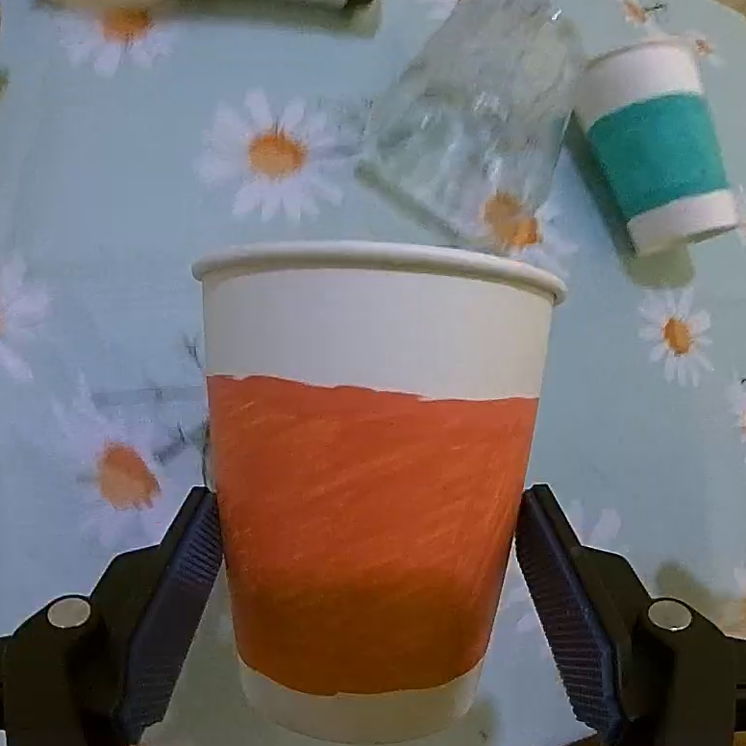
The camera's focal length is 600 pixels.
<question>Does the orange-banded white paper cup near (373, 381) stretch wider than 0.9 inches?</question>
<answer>Yes</answer>
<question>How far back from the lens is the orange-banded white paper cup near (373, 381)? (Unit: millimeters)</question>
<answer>Approximately 88 millimeters</answer>
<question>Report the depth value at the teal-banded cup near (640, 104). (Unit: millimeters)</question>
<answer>Approximately 228 millimeters</answer>
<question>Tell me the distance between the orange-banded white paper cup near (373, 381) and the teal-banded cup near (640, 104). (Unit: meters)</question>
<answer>Approximately 0.216 meters</answer>
